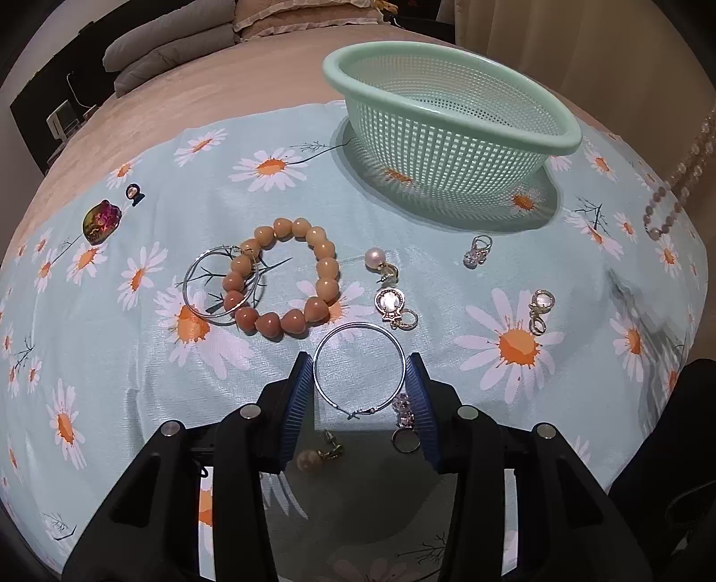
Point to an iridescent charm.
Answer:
(102,220)

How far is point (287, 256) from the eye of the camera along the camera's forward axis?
6.11 inches

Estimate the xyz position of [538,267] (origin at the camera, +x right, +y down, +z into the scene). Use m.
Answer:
(0.119, -0.016, 0.152)

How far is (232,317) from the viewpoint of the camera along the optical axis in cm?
13.2

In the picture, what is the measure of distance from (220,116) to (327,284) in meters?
0.279

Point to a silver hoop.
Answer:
[359,364]

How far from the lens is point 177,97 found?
34.5 cm

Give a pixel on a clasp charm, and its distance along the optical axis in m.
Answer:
(539, 308), 0.137 m

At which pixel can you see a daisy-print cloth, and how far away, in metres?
[514,394], 0.117 metres

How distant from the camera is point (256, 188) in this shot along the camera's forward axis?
0.181 m

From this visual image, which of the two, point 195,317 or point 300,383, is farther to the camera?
point 195,317

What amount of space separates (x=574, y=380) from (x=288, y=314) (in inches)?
6.62

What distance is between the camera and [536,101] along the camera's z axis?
0.174m

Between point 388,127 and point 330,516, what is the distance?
0.672 ft

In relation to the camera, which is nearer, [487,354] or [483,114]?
[487,354]

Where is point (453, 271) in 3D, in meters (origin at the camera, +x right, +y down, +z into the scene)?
(0.056, -0.011, 0.151)

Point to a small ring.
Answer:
(405, 440)

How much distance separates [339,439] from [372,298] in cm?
7.2

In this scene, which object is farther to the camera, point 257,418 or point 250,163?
point 250,163

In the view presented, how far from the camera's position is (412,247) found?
161 mm

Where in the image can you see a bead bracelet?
(286, 279)

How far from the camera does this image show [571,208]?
0.184 meters

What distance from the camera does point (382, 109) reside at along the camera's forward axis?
122mm
